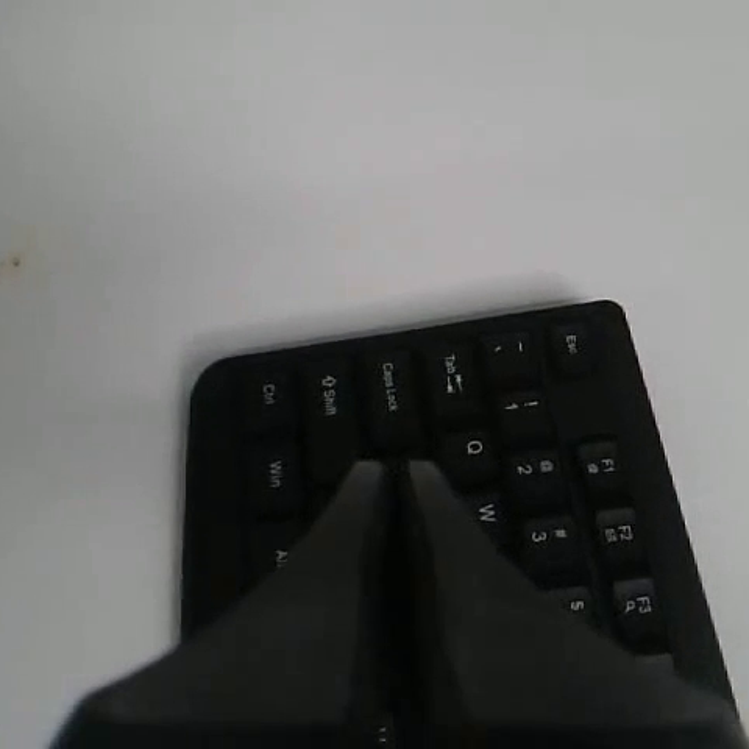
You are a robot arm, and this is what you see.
<question>What direction, left or right, puts the gripper in line with the keyboard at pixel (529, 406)? Format: JSON</question>
<answer>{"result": "right"}</answer>
<question>How far must the end effector move forward until its tips are level with the keyboard, in metres? Format: JSON</question>
<answer>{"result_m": 0.107}</answer>
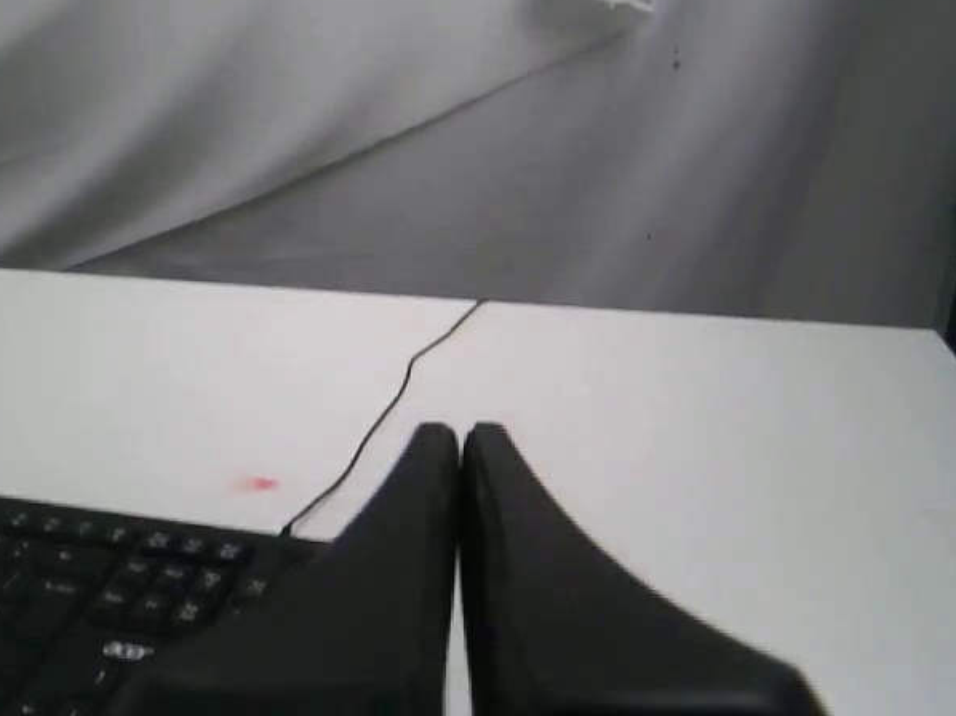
<question>What direction, left or right, puts the gripper in line with the keyboard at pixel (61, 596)? Format: JSON</question>
<answer>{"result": "left"}</answer>
<question>How far must the end effector move forward until its tips are level with the keyboard, in metres? Format: JSON</question>
<answer>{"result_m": 0.203}</answer>
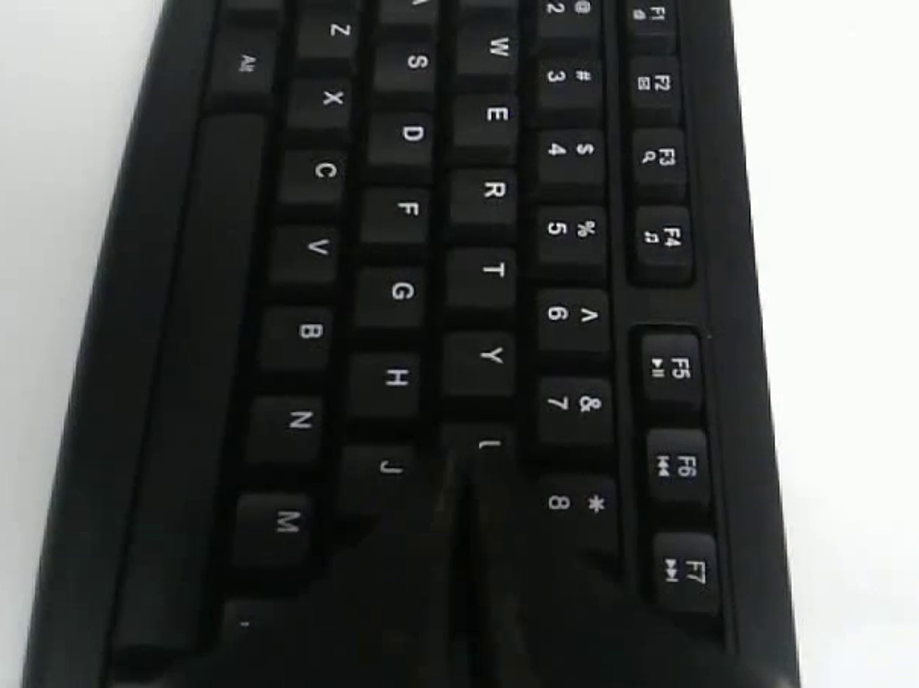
<question>How far must the end effector move forward until its tips are level with the keyboard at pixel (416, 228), in metres? Format: JSON</question>
<answer>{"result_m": 0.058}</answer>
